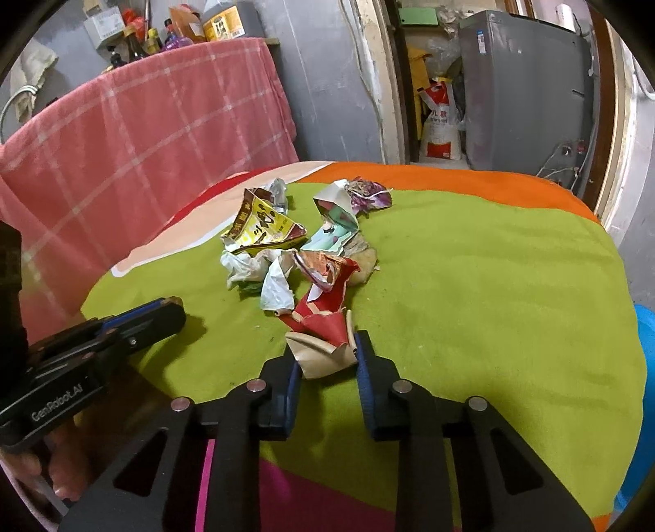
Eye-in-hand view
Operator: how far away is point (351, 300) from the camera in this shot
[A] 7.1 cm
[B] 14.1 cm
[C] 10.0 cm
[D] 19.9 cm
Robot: [B] 14.1 cm
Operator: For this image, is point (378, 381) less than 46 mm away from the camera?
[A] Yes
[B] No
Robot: [B] No
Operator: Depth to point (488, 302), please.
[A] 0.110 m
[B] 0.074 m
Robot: [A] 0.110 m
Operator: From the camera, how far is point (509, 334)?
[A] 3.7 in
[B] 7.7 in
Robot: [A] 3.7 in
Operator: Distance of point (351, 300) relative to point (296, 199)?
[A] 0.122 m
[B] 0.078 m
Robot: [A] 0.122 m
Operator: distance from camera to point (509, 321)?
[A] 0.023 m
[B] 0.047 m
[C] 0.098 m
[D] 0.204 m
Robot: [C] 0.098 m
